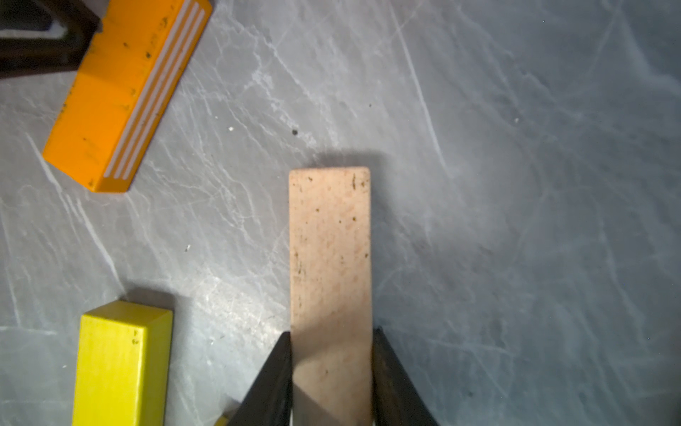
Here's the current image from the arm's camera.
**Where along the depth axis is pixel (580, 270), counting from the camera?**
9.0 centimeters, roughly.

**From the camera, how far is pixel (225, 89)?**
Depth: 10.2 centimeters.

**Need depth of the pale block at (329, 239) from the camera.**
Depth: 8.3 centimeters.

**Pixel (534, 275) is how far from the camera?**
The depth is 9.2 centimeters.

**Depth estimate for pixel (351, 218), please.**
Looks like 8.3 centimeters.

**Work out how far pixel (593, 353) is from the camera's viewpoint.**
Close to 9.0 centimeters.

